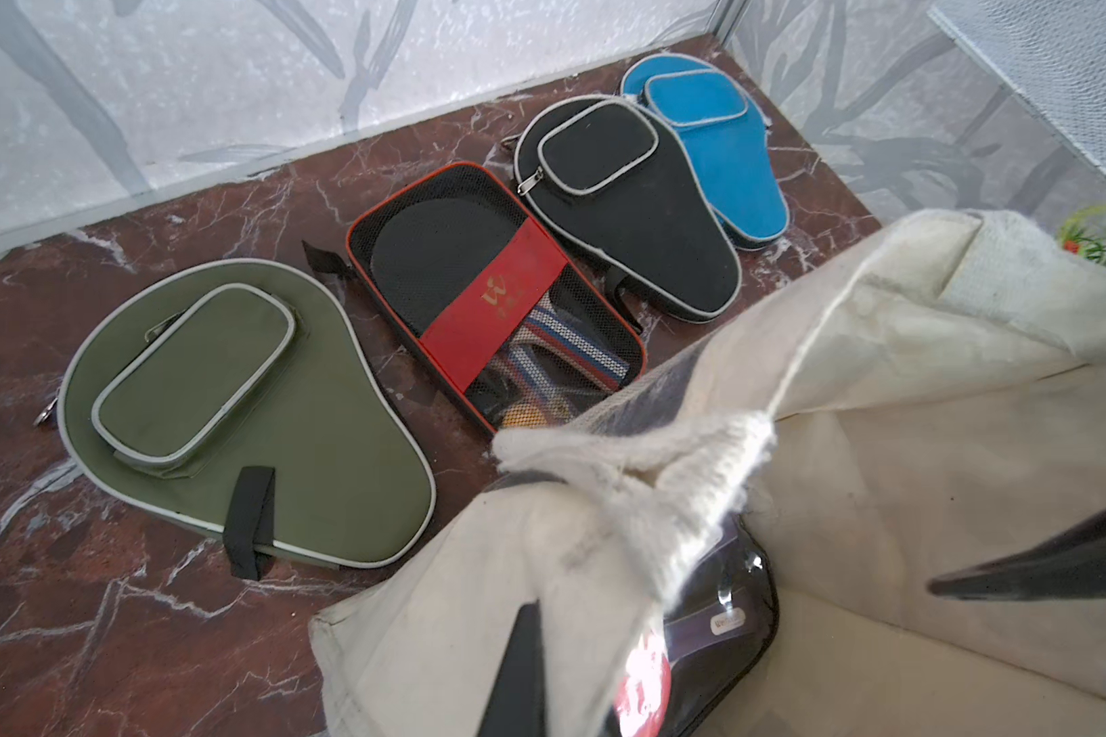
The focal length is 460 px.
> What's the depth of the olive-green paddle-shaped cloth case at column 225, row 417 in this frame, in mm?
About 340 mm.
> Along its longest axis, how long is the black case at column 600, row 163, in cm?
Roughly 28.6 cm.
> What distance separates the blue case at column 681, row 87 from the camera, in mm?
It's roughly 577 mm from the lens.
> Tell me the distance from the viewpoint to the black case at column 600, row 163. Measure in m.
Roughly 0.492 m.
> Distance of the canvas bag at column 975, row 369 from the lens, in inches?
I'd estimate 7.3 in.
